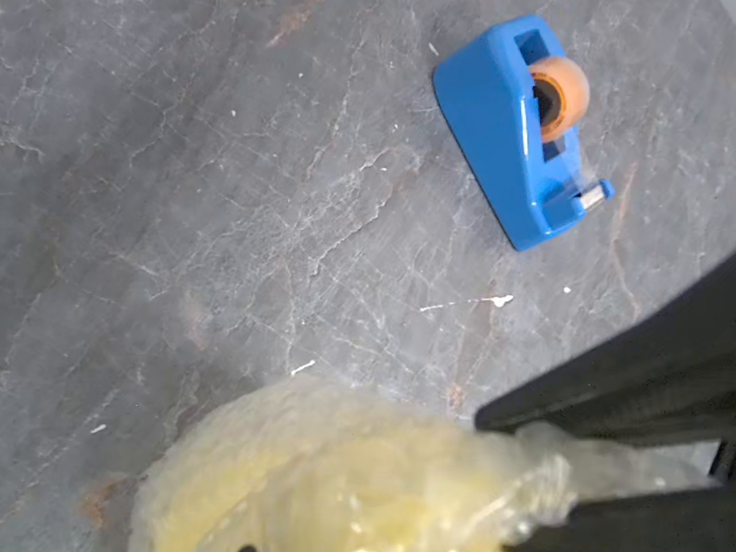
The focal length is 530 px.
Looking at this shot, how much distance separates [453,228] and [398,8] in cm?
13.2

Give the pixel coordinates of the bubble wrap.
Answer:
[290, 464]

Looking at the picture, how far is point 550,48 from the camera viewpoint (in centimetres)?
31.5

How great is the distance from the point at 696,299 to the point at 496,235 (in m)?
0.26

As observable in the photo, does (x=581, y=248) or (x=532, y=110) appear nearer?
(x=532, y=110)

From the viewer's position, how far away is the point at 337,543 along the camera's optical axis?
0.08m

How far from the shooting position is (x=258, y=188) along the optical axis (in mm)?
257

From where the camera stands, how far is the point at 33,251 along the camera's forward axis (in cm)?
20.1

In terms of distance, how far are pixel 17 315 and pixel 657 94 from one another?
1.545 ft

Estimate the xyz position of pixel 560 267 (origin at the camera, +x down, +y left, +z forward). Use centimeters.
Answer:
(-0.5, -12.0, 35.7)

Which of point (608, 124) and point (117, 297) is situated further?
point (608, 124)

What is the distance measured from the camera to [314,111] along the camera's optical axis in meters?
0.28

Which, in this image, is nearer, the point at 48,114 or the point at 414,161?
the point at 48,114

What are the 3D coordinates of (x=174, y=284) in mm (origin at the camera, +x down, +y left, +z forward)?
(3, 86, 228)

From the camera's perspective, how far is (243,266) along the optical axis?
0.808ft

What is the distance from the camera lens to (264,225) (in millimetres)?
255

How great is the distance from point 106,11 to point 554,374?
9.60 inches

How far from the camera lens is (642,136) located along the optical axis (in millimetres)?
430
